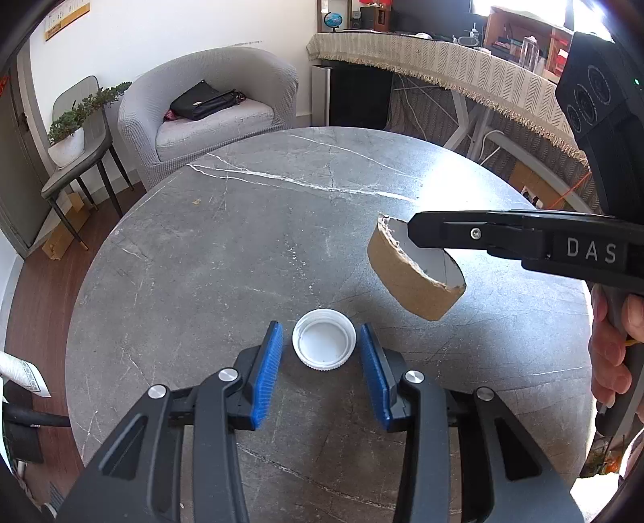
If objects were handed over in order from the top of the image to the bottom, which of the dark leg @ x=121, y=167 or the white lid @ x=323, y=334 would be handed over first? the dark leg
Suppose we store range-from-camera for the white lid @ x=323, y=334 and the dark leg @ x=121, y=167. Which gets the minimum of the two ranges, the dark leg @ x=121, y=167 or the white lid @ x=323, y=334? the white lid
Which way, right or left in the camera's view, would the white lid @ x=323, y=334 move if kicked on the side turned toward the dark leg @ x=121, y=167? right
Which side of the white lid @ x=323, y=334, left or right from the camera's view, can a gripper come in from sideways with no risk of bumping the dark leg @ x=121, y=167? right
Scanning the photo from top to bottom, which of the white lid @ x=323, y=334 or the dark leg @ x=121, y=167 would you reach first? the dark leg
